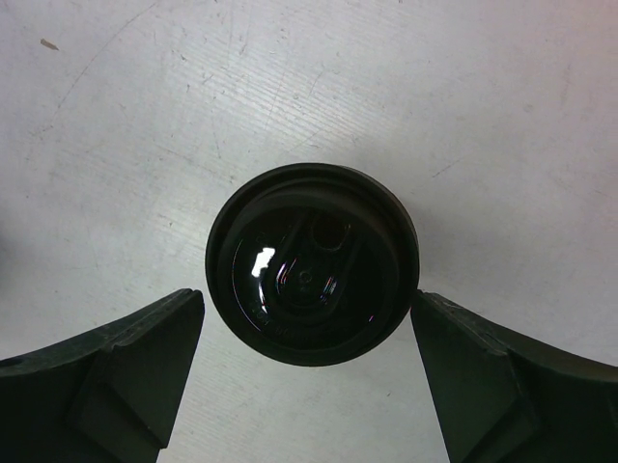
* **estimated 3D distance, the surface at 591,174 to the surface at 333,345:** 7.8 inches.
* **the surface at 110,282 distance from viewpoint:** 10.8 inches.
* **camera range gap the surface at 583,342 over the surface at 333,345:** 3.9 inches.
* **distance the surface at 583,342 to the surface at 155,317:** 10.9 inches.
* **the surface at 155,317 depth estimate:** 4.1 inches.
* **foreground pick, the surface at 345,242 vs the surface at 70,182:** The surface at 345,242.
